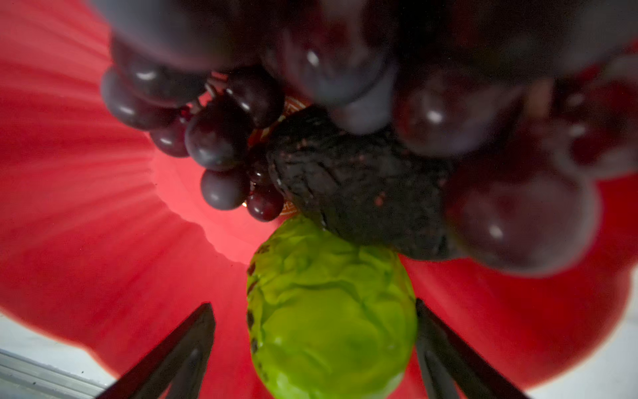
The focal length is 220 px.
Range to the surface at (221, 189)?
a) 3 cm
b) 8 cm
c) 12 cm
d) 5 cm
b
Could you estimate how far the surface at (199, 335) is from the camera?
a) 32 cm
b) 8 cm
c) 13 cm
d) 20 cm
b
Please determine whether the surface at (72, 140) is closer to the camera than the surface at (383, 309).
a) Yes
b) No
b
